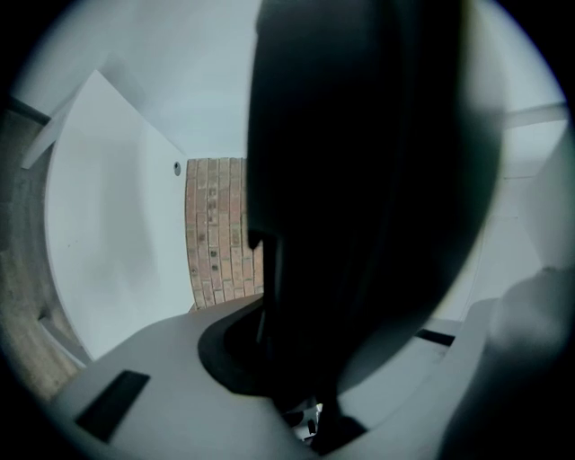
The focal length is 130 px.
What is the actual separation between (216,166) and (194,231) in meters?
0.405

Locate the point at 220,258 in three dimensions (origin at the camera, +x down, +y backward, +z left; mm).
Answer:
(173, -766, 412)

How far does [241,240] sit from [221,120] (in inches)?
24.63

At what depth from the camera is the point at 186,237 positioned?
0.700 m

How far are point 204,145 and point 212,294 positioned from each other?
88.3cm

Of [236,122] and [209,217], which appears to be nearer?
[236,122]

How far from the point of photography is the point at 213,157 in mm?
701

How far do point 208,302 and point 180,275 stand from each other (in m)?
0.282

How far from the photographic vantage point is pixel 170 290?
508 millimetres

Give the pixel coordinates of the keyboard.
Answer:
(359, 180)

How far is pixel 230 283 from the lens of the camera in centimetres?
79.5

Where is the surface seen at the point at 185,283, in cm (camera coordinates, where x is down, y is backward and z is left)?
(31.6, -66.1, 60.7)

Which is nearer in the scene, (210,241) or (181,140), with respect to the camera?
(181,140)

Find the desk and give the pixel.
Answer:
(109, 252)

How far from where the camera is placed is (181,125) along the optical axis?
397 millimetres

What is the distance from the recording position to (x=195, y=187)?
0.689m

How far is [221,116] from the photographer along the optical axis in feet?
1.393

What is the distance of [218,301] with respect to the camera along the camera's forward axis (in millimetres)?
782

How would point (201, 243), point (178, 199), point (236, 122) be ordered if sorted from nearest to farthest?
point (236, 122) → point (178, 199) → point (201, 243)
